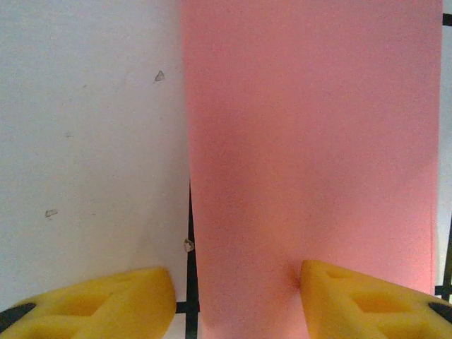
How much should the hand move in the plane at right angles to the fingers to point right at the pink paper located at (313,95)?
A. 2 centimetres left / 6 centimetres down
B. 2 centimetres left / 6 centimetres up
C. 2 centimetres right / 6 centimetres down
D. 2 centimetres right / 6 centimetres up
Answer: D. 2 centimetres right / 6 centimetres up
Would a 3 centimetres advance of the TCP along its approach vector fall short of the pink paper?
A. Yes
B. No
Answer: B. No
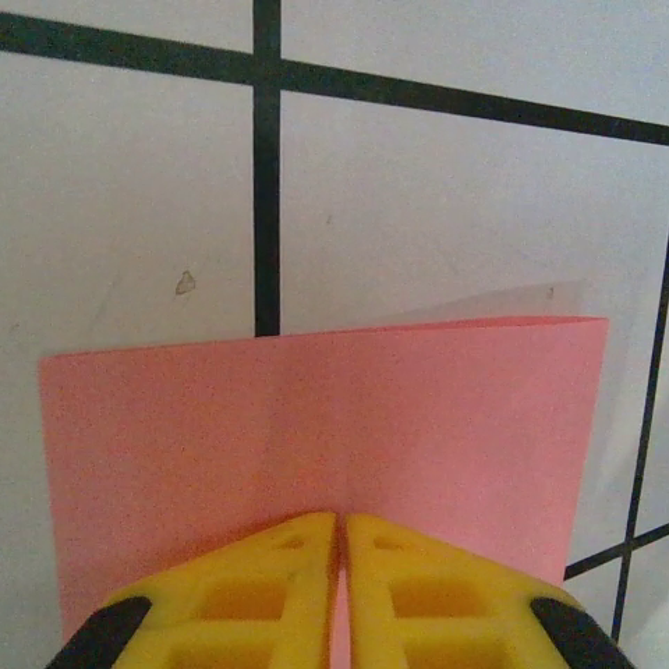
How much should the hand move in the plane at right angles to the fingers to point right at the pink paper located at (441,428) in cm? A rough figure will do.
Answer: 2 centimetres right / 1 centimetre up
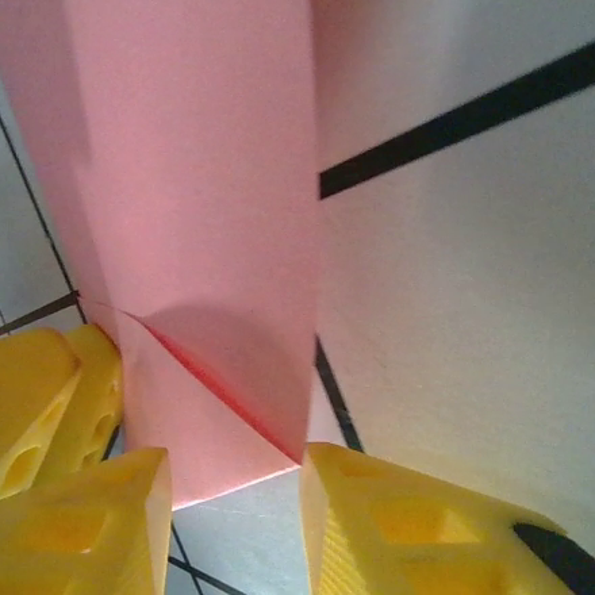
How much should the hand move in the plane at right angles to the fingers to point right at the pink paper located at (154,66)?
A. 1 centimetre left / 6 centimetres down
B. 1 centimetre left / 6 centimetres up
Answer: B. 1 centimetre left / 6 centimetres up
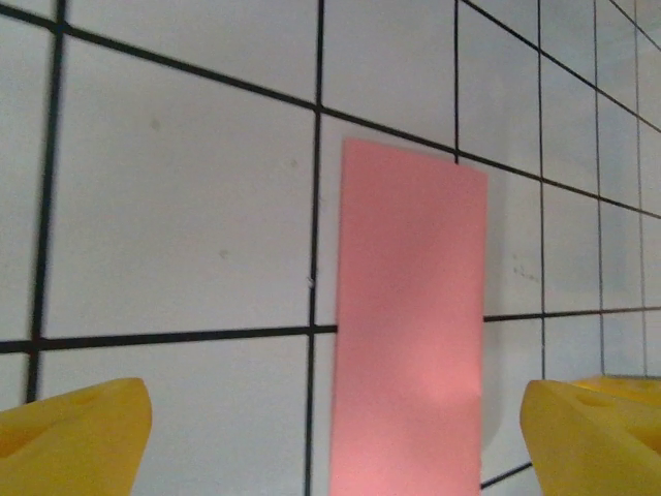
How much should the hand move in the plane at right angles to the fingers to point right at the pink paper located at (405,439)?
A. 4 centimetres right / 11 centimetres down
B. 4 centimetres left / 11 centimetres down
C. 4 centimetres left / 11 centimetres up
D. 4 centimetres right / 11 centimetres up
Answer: A. 4 centimetres right / 11 centimetres down
